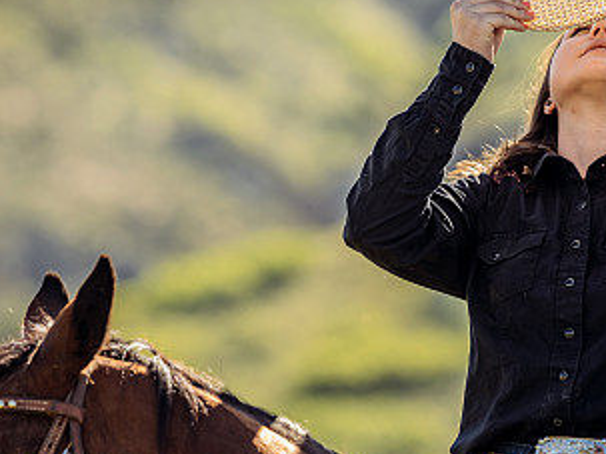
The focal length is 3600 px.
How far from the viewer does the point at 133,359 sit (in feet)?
18.1

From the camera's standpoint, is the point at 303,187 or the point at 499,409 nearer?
the point at 499,409

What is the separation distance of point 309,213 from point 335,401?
829 centimetres

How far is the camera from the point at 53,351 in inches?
212

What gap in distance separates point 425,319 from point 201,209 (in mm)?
5124

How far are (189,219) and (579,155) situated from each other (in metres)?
46.9

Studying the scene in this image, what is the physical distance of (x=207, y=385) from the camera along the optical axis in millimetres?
5658

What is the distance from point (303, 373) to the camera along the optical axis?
160 ft

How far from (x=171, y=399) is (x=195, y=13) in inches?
2239

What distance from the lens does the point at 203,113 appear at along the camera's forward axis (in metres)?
57.7

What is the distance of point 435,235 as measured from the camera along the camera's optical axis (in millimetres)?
7235

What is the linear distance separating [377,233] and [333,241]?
47.3m

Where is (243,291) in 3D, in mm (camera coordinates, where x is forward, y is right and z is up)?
(52421, -874, -932)

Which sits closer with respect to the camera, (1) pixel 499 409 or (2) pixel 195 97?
(1) pixel 499 409

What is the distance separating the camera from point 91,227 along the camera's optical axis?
53326mm

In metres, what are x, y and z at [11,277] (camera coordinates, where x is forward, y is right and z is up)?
(51.38, -4.16, -0.71)

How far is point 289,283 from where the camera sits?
52.9 metres

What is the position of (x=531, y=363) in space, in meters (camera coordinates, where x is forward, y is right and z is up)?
(7.01, 0.44, -0.27)

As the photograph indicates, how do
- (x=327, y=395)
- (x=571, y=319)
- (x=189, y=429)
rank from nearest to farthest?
1. (x=189, y=429)
2. (x=571, y=319)
3. (x=327, y=395)

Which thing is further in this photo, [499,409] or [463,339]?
[463,339]

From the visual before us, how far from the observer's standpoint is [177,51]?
200 ft

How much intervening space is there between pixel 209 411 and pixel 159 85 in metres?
53.5

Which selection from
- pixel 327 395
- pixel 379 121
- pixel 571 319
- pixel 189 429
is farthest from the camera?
pixel 379 121
